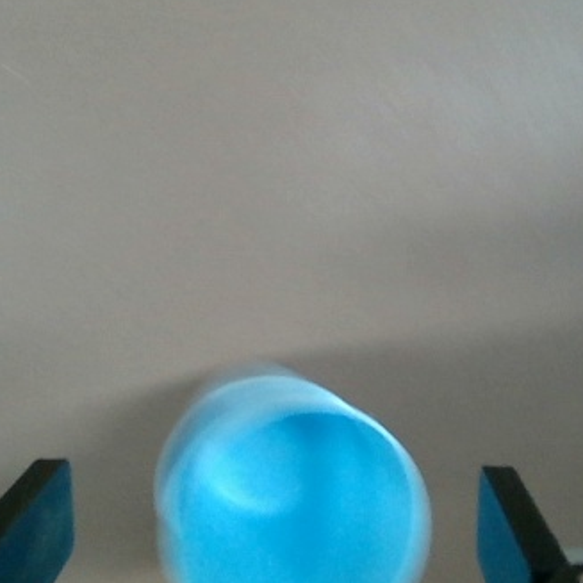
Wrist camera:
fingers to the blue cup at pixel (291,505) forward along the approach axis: 5.4 inches
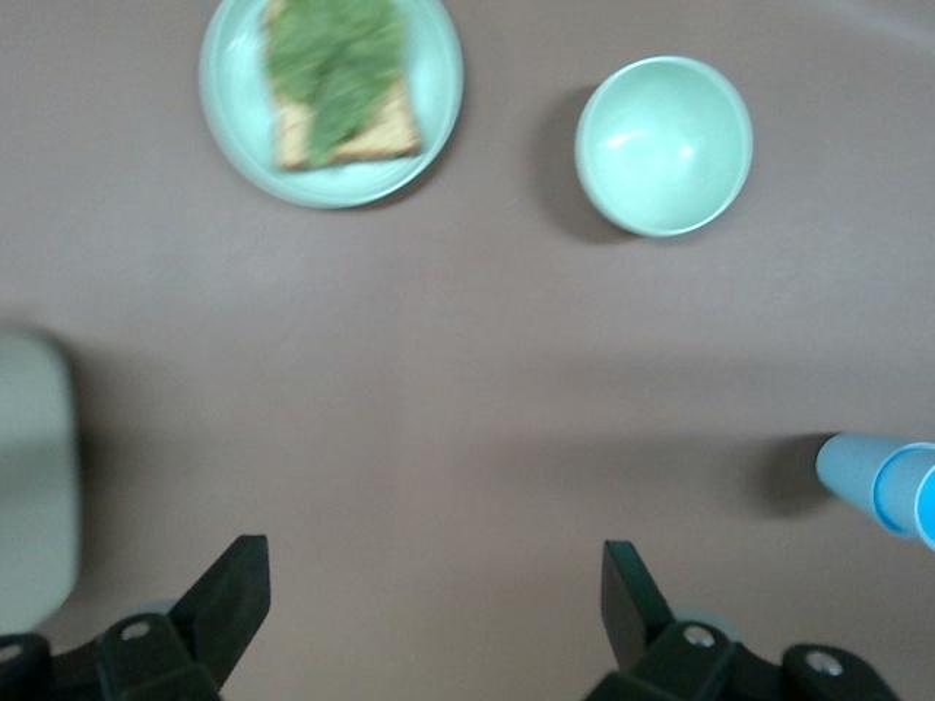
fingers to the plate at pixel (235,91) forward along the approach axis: 12.4 inches
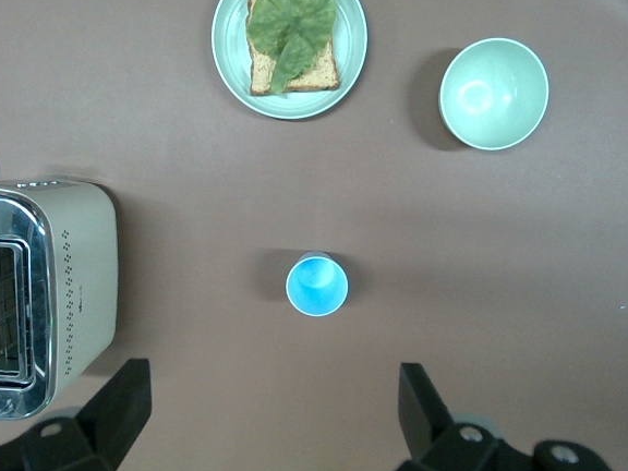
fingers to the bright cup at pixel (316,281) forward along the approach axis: 16.8 inches
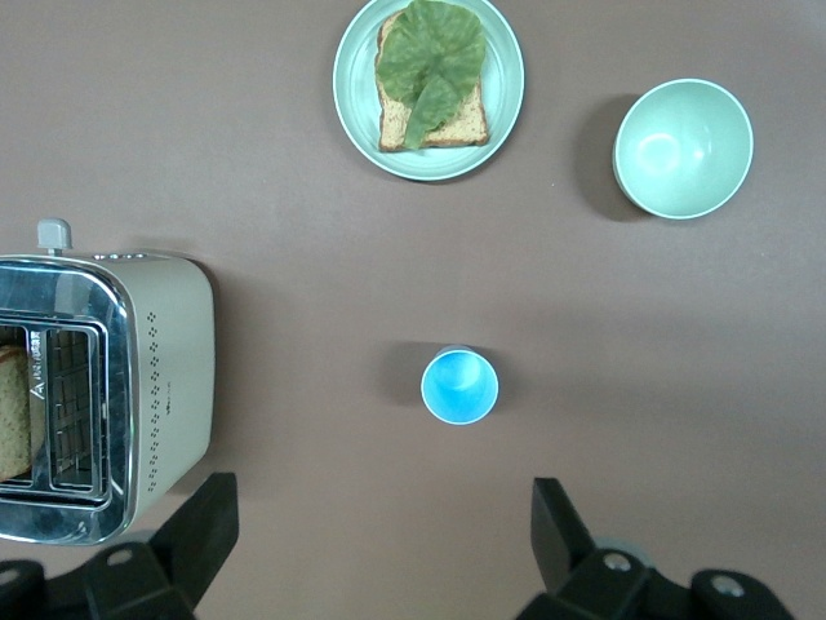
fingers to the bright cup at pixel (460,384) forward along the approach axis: 16.3 inches
